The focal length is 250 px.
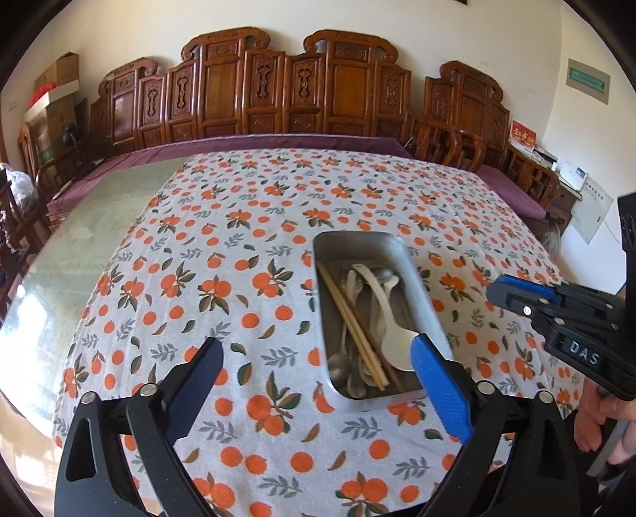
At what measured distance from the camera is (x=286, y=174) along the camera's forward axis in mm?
540

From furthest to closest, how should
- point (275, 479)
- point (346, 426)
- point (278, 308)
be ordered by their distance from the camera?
point (278, 308) → point (346, 426) → point (275, 479)

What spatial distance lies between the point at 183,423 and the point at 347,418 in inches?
7.15

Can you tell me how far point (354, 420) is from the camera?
204 millimetres

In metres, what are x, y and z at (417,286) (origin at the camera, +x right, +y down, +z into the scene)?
(0.117, 0.019, 0.271)

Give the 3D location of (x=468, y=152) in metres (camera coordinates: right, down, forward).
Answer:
(0.704, -0.551, 0.890)

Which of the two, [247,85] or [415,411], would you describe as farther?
[247,85]

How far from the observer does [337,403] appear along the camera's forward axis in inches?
7.63

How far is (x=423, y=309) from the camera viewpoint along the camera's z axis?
256 mm

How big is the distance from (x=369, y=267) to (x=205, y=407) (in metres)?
0.276

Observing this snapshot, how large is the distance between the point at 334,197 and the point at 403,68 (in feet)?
3.900

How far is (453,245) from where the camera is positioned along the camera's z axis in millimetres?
404

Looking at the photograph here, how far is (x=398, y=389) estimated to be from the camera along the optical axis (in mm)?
227

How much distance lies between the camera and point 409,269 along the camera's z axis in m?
0.292

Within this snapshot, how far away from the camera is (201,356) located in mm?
93

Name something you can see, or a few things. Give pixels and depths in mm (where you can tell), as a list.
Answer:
- tray (322,318)
- cloth-covered worktop (247,223): 402 mm
- tablecloth (223,286): 306 mm

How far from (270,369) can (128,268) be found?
0.290m

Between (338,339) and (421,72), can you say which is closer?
(338,339)
